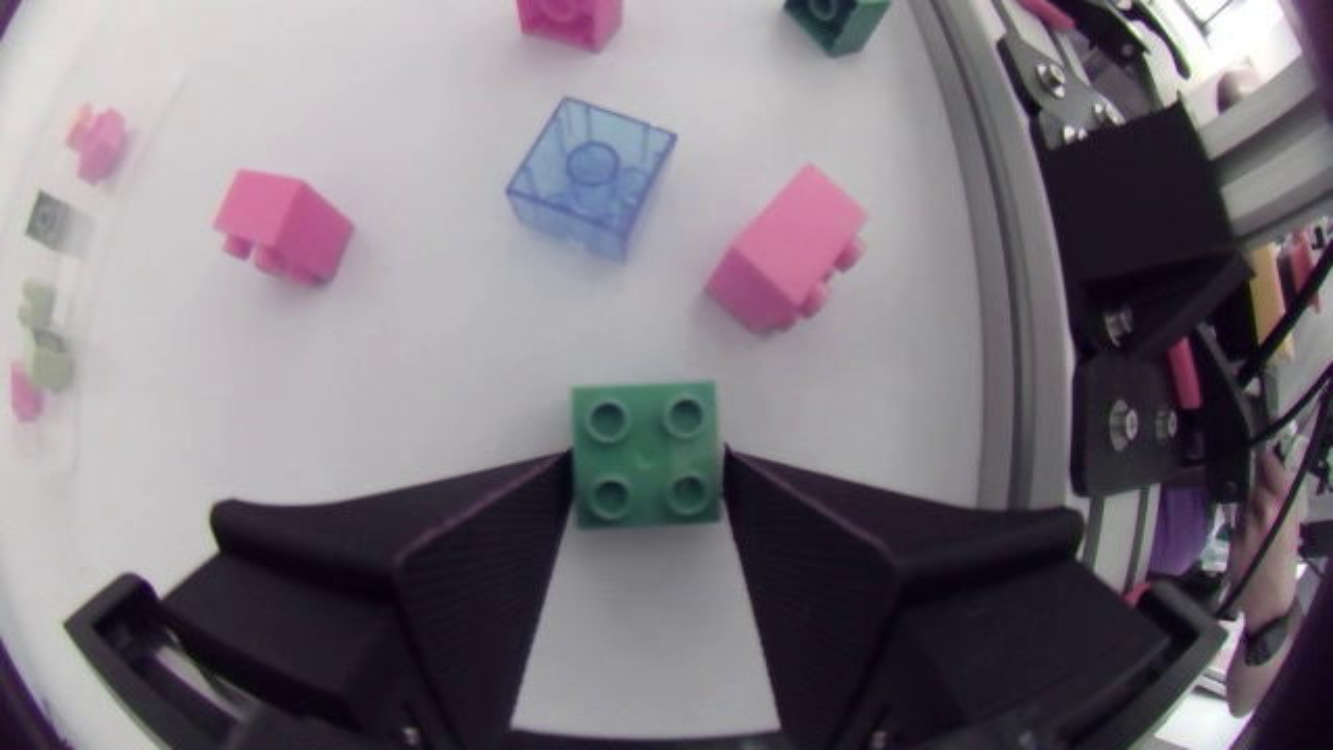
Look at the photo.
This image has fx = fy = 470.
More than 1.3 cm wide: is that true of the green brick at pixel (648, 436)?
Yes.
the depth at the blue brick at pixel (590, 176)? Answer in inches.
Roughly 4 in.
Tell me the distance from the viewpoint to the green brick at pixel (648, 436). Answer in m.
Roughly 0.10 m.
